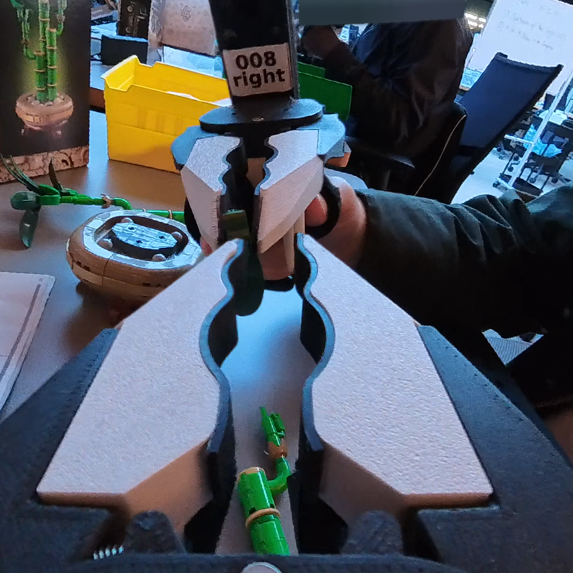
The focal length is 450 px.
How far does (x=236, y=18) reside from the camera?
24.5cm

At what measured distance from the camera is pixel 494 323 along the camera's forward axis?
434mm

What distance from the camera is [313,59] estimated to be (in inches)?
44.56

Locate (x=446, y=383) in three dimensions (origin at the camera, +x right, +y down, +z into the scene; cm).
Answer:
(2.9, 1.8, 8.3)

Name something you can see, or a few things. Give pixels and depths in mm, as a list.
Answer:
- loose green sprig (53, 198): 386 mm

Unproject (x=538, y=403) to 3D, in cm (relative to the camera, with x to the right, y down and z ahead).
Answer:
(24.2, 11.3, 43.7)

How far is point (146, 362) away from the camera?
0.282ft

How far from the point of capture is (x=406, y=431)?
73 millimetres

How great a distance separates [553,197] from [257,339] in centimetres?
31.7

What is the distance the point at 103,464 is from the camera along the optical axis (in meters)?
0.07

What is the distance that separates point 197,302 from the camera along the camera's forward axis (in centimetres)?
10.2

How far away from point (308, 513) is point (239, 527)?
0.04 metres

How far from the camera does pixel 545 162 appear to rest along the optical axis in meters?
4.25

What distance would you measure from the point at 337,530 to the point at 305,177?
18.3 cm
